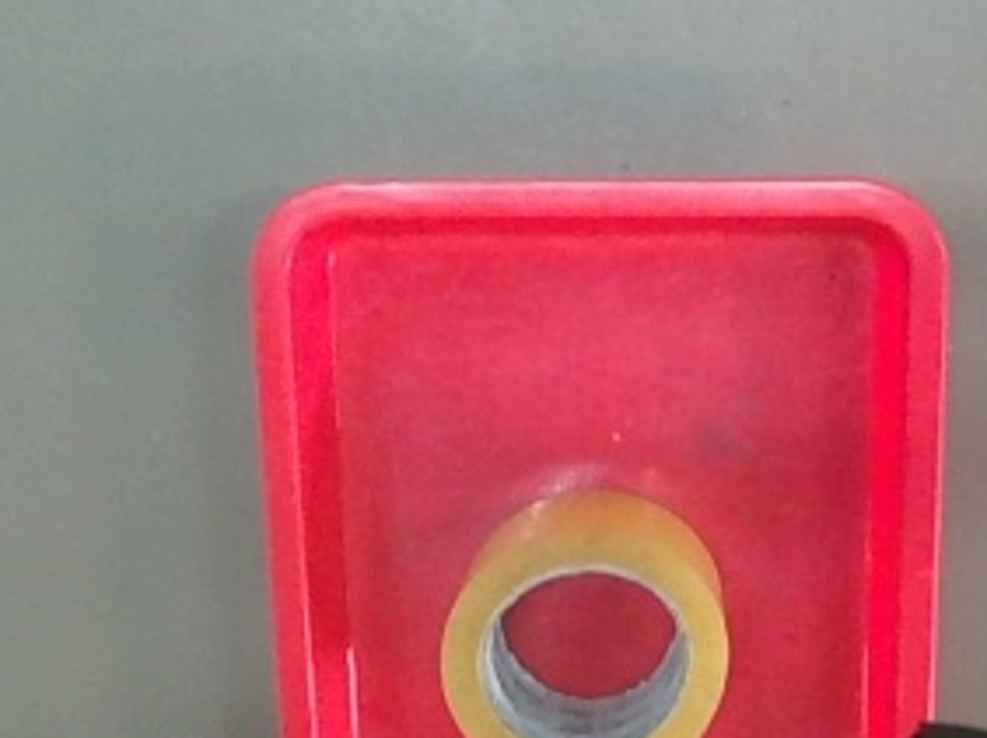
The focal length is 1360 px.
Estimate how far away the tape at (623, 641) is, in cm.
51.7
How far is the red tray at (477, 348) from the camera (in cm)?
54.2
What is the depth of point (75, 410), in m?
0.552
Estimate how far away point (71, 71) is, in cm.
52.7
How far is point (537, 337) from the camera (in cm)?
54.8
